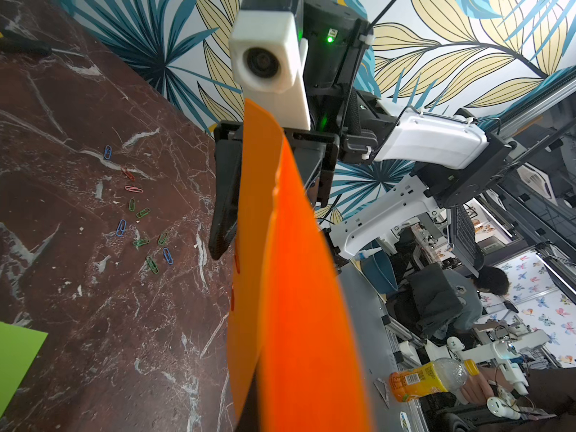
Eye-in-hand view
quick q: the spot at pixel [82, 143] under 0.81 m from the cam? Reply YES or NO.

YES

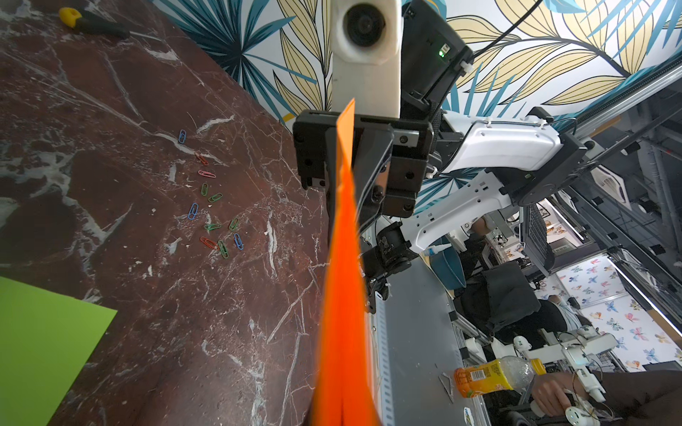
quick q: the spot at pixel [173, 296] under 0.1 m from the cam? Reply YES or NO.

NO

